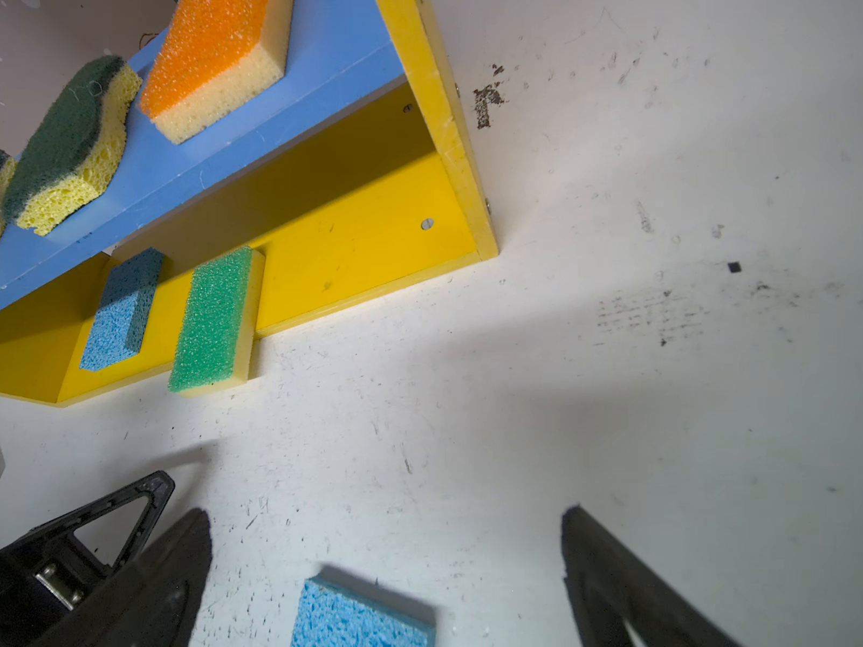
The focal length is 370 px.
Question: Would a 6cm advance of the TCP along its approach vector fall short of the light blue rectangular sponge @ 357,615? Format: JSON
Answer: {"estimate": false}

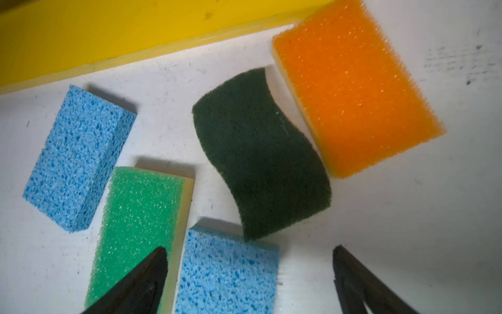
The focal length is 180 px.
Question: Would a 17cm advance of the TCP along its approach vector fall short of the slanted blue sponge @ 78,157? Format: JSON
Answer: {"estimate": false}

